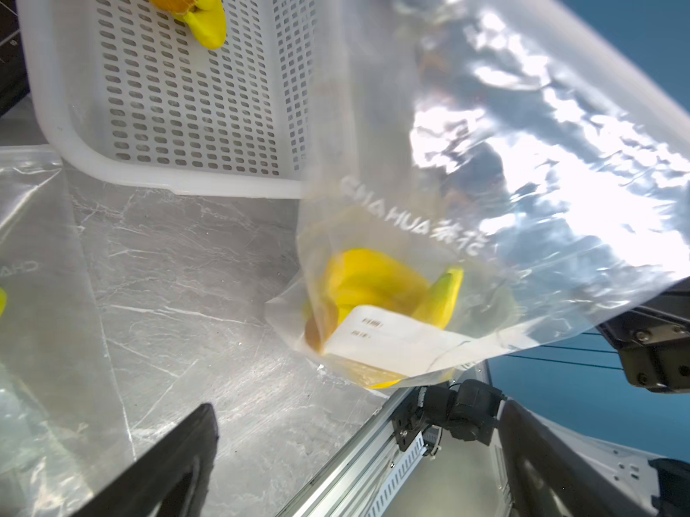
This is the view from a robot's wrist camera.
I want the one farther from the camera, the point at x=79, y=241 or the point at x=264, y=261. point at x=264, y=261
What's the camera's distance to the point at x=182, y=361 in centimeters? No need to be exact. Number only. 30
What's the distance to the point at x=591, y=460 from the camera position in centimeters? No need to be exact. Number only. 38
